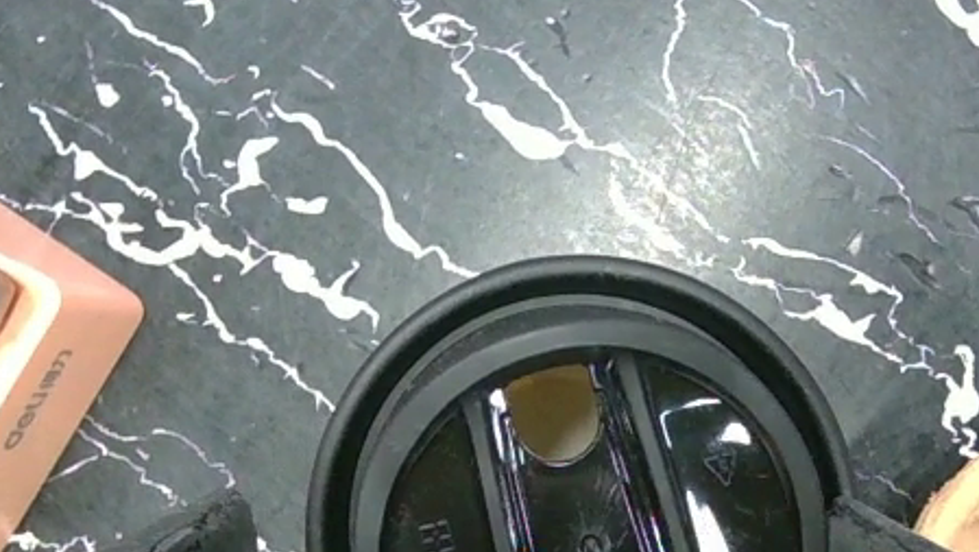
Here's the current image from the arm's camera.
The lid seen at column 581, row 465 is located 14 mm from the end effector's fingertips.
